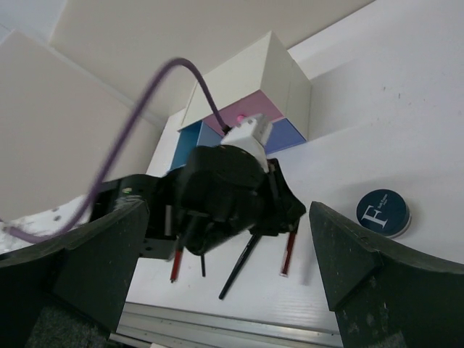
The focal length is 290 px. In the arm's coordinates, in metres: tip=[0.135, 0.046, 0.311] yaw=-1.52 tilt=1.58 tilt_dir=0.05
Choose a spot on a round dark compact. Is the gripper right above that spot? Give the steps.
Round dark compact: at (382, 210)
Spot straight below the gripper: (409, 320)
Gap right in the image ≈ 0.019 m, ignoring height (the point only appears left of the landing spot because of the viewpoint)
Gap up in the image ≈ 0.125 m
Image right, in the arm's axes = (cos(yaw), sin(yaw)) = (cos(-1.52), sin(-1.52)) = (0.051, -0.999)
Image up, in the arm's axes = (-sin(yaw), cos(yaw)) = (0.999, 0.051)
Move = gap right * image right + gap up * image up = 0.019 * (0.051, -0.999) + 0.125 * (0.999, 0.051) = (0.126, -0.013) m
Goal = tip + move = (0.135, 0.046) + (0.126, -0.013) = (0.261, 0.033) m
Length of the move = sqrt(0.126^2 + (-0.013)^2) = 0.127 m
Lined up (within 0.02 m)? 0.127 >= 0.02, so no
